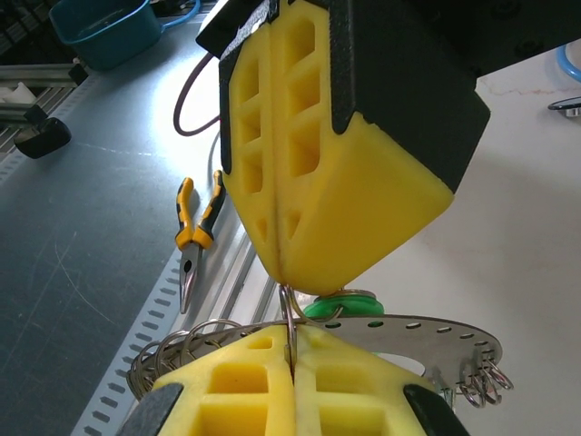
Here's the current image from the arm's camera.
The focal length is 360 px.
Pixel <409, 80> sits 2.9 inches from the camera.
In the comparison between pixel <222, 381> and pixel <565, 58>, the closer to the camera is pixel <222, 381>.
Comparing pixel <87, 138> and pixel <449, 168>, the more distant object is pixel <87, 138>.
The depth at pixel <299, 138> is 3.0 inches.
Pixel <539, 26> is at a depth of 3.5 inches.
Measured in 3D, the distance from pixel <222, 381> to pixel <449, 168> is 2.6 inches.
